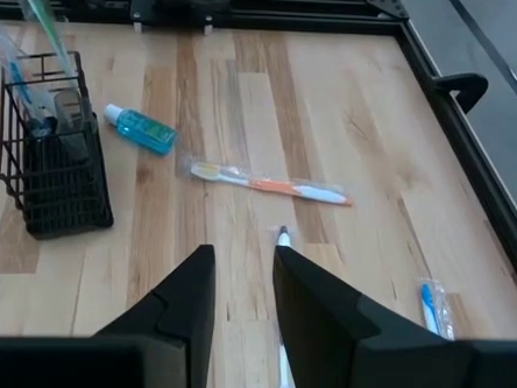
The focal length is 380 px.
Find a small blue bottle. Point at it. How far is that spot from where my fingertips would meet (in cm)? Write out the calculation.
Where the fingertips would meet: pixel (246, 260), depth ≈ 10.9 cm
Small blue bottle: pixel (140, 128), depth ≈ 43.8 cm
Forward = object depth − fingertip depth = 43.8 − 10.9 = 32.9 cm
Right of the fingertips ≈ -9.1 cm
Down from the fingertips ≈ -9.7 cm
Total distance = √(forward² + right² + down²) = √(32.9² + (-9.1)² + (-9.7)²) = 35.5 cm
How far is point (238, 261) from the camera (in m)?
0.378
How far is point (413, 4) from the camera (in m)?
2.392
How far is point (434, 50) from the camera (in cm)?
213.4
